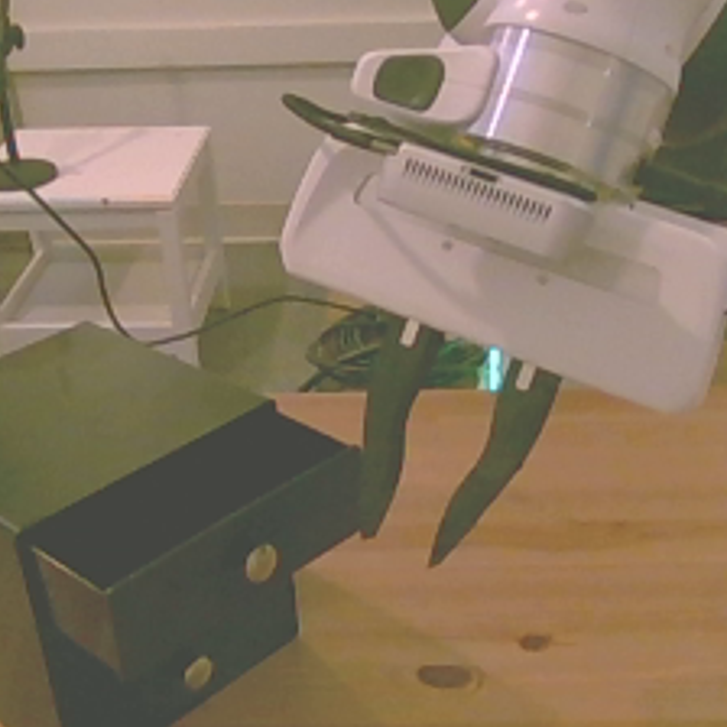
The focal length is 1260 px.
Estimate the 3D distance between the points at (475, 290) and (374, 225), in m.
0.055
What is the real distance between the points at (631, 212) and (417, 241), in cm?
9.3
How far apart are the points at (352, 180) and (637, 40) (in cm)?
13.5
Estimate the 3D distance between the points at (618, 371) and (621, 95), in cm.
11.0
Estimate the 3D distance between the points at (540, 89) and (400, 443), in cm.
16.7
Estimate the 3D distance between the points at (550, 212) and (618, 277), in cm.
3.9
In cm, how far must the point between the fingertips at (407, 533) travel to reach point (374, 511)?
1.9
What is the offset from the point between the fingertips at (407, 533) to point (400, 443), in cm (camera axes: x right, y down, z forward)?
-0.3, -4.1, 0.3
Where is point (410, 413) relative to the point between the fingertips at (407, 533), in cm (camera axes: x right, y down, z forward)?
0.1, -5.5, 0.0
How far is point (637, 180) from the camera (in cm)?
52.3
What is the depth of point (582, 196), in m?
0.524
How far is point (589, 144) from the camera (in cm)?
50.2
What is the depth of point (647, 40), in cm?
50.1
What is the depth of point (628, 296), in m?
0.516
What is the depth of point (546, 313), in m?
0.528
